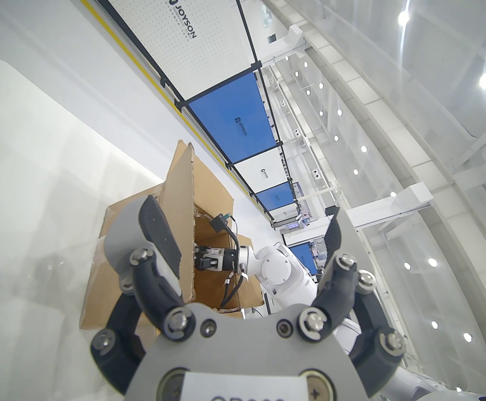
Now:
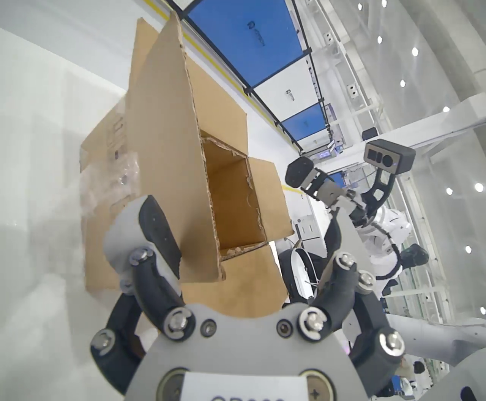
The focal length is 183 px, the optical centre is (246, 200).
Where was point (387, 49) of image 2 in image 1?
[342, 145]
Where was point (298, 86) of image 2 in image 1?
[271, 167]
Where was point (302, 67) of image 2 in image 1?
[275, 153]
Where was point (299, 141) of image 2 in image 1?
[271, 211]
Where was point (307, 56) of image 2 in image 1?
[279, 146]
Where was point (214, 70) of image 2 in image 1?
[203, 147]
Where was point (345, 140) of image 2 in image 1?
[311, 214]
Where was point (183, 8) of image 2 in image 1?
[185, 99]
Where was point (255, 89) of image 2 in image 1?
[235, 165]
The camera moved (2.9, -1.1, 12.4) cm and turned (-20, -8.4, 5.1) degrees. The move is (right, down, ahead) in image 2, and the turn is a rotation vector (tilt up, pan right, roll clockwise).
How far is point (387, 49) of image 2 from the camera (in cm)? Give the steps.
Same point in image 1: (342, 145)
Lens distortion: too large to triangulate
Estimated depth: about 502.1 cm
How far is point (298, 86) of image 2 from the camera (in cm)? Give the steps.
Same point in image 1: (271, 167)
Lens distortion: small
Without the rotation = (271, 167) rotated by (20, 8.4, -5.1) degrees = (298, 87)
Parallax in y = 87 - 86 = 1 px, too small to triangulate
Estimated depth: about 301.1 cm
